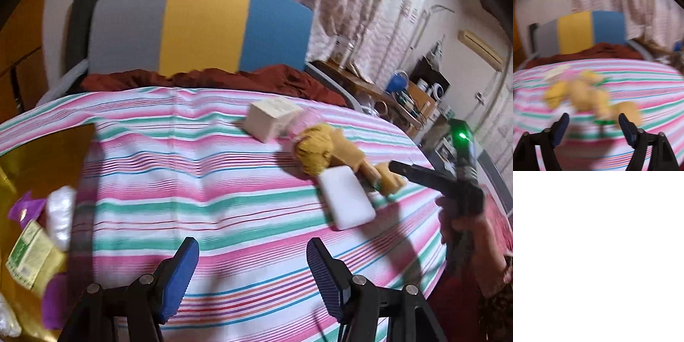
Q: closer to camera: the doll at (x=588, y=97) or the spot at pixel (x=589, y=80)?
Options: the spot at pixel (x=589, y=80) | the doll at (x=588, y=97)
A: the doll at (x=588, y=97)
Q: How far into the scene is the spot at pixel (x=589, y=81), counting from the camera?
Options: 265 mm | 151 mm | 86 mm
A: 265 mm
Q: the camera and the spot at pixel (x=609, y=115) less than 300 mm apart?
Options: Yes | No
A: Yes
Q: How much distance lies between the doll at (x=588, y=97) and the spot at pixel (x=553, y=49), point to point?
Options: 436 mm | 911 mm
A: 911 mm
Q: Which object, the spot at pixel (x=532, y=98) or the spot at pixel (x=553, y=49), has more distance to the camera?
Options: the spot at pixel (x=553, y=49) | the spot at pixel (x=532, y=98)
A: the spot at pixel (x=553, y=49)
